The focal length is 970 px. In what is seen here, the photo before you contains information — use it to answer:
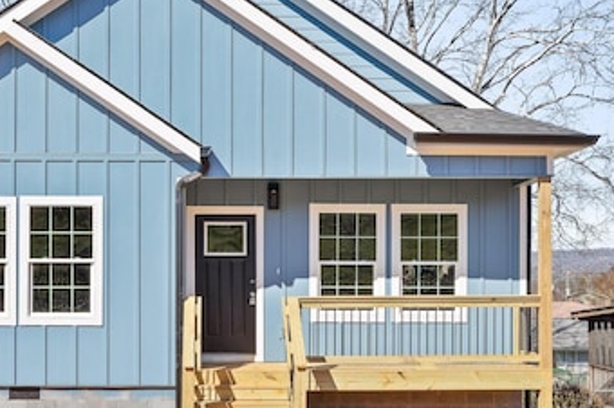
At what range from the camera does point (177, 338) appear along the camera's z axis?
11.0m

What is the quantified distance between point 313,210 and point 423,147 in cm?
176

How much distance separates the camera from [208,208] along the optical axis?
12491 mm

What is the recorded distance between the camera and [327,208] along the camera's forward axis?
12574 mm

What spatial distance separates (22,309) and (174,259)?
181 centimetres

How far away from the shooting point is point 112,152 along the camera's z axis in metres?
11.0

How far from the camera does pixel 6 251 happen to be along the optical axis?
10.8m

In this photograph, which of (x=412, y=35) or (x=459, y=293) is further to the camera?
(x=412, y=35)

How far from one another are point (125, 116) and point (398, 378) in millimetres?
4266

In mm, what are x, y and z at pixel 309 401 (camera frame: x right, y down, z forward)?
(27, 2407, 11938)

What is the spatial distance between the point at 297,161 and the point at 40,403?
13.5ft

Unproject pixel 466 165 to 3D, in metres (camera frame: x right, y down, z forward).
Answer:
(1.88, -0.46, 11.83)

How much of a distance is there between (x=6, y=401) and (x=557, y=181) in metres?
22.2

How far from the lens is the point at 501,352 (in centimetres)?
1258

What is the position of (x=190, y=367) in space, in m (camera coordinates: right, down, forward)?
(-1.29, 1.81, 10.74)

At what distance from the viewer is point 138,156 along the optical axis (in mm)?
10997

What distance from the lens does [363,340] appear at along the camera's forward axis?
1248cm

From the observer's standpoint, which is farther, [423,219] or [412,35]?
[412,35]

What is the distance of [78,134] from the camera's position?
10916 mm

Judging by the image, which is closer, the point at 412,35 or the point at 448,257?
the point at 448,257

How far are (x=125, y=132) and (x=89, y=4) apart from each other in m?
1.97
